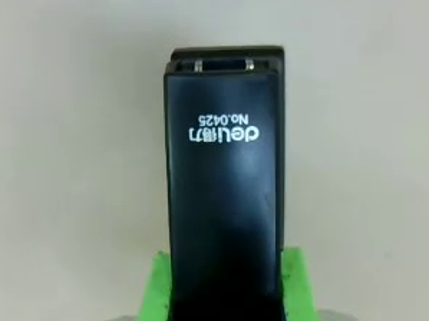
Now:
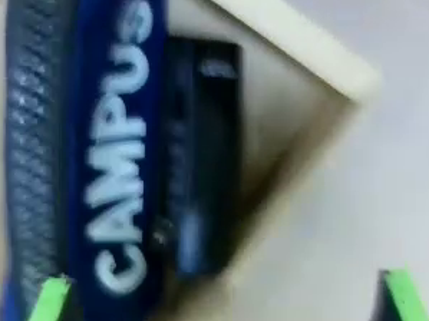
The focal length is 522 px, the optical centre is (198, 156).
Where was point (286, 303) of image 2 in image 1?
out of view
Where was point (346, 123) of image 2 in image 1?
out of view
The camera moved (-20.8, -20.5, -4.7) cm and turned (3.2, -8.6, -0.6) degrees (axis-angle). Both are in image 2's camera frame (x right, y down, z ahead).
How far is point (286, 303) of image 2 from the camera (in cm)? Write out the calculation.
Match in image 1: out of view, so can't triangulate
Depth: about 30.5 cm
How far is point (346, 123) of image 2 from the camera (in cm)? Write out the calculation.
Match in image 1: out of view, so can't triangulate
Depth: about 20.2 cm
